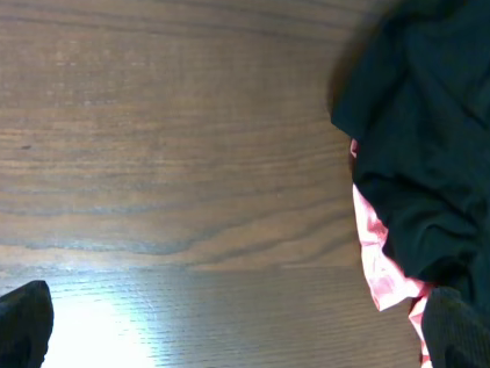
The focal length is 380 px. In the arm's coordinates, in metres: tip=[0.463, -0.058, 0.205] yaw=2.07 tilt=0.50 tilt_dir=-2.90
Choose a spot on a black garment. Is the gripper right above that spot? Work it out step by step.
Black garment: pixel (483, 143)
Going straight down, the gripper lands at: (202, 233)
Offset right in the image ≈ 0.219 m
Offset up in the image ≈ 0.073 m
Image right, in the arm's axes = (cos(yaw), sin(yaw)) = (cos(2.07), sin(2.07)) = (-0.479, 0.878)
Image up, in the arm's axes = (-sin(yaw), cos(yaw)) = (-0.878, -0.479)
Move = offset right · image right + offset up · image up = 0.219 · (-0.479, 0.878) + 0.073 · (-0.878, -0.479) = (-0.169, 0.157) m
New position = tip + move = (0.463, -0.058) + (-0.169, 0.157) = (0.294, 0.099) m
Length of the move = √((-0.169)² + 0.157²) = 0.231 m
Lined up (within 0.02 m)? 0.231 ≥ 0.02, so no
